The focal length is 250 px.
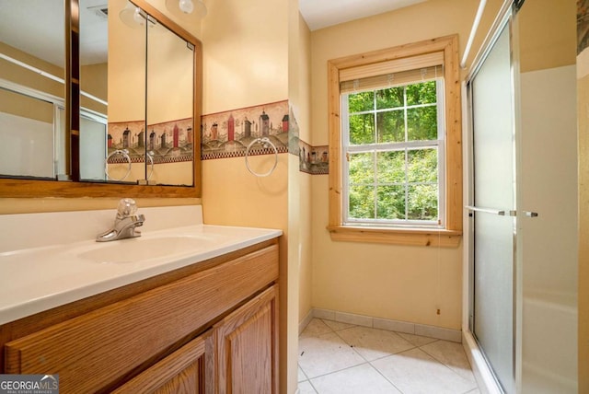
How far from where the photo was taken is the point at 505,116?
1.17 metres

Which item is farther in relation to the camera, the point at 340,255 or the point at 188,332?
the point at 340,255

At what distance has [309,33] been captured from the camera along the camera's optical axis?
2.18 metres

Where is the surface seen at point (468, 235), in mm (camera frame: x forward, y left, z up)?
(1711, -1217, -267)

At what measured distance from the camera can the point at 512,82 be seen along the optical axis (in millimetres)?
1074

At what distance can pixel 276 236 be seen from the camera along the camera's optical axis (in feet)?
3.62

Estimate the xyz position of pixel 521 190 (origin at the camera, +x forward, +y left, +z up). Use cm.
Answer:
(108, -100, 3)

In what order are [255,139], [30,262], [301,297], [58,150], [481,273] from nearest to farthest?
[30,262], [58,150], [255,139], [481,273], [301,297]

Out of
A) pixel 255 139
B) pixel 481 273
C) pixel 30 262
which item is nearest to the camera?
pixel 30 262

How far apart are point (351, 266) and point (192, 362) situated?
1.61 meters

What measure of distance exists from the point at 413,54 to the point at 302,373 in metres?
2.39

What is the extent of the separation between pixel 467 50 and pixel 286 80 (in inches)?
49.4

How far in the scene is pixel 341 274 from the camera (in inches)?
83.0

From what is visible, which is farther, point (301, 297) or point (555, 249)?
point (301, 297)

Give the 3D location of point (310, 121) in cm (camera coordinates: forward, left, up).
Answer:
(217, -14, 66)

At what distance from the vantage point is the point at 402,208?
201 cm

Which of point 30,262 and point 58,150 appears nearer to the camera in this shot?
point 30,262

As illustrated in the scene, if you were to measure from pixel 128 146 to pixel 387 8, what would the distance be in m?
2.11

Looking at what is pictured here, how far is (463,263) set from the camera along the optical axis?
5.75 ft

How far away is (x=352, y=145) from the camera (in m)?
2.15

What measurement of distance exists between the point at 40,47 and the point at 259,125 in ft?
2.58

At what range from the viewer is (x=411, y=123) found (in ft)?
6.53

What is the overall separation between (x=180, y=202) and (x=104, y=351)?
87cm
